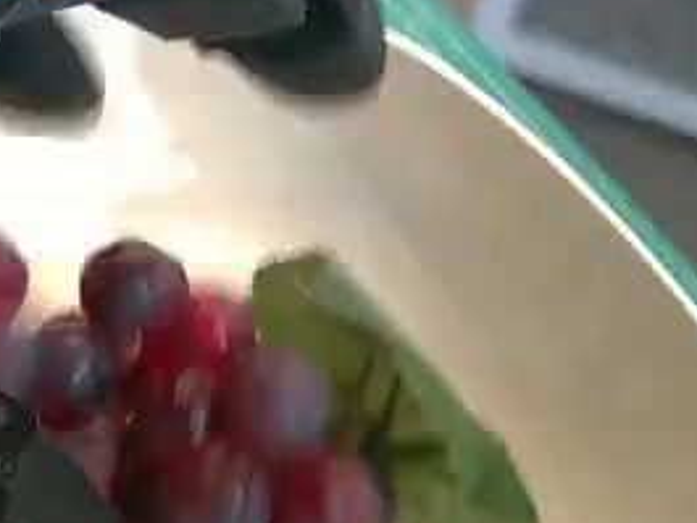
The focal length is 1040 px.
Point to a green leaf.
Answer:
(390,429)

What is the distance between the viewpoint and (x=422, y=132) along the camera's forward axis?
28.2 centimetres

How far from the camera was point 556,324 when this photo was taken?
25.8 cm

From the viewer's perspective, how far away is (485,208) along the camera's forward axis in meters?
0.27

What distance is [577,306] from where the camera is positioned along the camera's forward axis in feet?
0.84

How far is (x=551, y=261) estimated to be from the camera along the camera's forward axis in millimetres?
262

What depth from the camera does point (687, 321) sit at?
0.24 meters

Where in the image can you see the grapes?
(169, 440)
